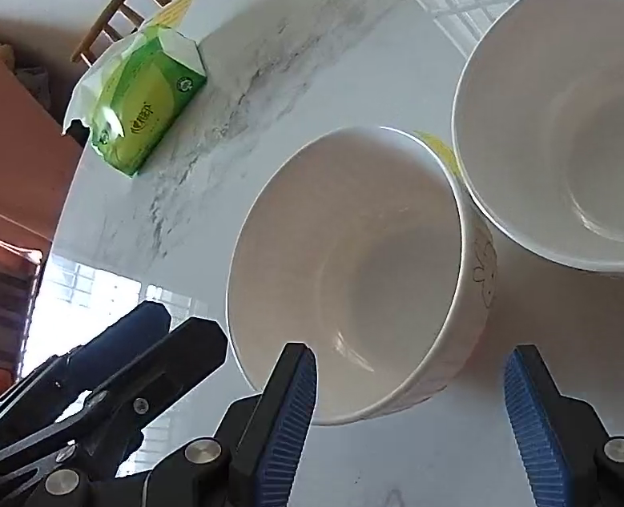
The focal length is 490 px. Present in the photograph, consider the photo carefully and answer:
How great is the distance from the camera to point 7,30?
1783 millimetres

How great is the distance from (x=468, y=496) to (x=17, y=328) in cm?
298.2

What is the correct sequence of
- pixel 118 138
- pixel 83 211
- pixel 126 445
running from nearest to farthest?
1. pixel 126 445
2. pixel 118 138
3. pixel 83 211

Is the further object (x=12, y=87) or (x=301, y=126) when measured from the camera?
(x=12, y=87)

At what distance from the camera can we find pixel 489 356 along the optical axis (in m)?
0.190

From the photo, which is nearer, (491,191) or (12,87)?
(491,191)

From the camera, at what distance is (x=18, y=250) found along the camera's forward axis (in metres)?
2.138

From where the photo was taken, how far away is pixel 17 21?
5.575 ft

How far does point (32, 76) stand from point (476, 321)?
2488 millimetres

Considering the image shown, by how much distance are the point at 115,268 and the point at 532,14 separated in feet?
1.420

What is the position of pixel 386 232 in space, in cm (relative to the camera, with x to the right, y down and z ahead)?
(3.5, -1.0, 22.9)

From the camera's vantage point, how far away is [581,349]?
164 mm

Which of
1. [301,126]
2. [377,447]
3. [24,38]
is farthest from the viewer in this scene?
[24,38]

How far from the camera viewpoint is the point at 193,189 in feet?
1.310

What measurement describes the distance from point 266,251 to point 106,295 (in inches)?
12.09

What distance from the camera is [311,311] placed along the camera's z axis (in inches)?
8.87

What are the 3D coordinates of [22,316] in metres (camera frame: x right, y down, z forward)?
(-1.735, 0.381, 2.542)

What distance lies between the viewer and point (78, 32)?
1.731 m

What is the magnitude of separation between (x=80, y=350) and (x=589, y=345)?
214 millimetres

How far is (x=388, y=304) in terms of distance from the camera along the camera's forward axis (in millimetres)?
216

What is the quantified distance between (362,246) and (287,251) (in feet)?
0.115

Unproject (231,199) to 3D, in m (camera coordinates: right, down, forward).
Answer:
(-0.058, -0.038, 0.353)

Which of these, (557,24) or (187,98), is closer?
(557,24)
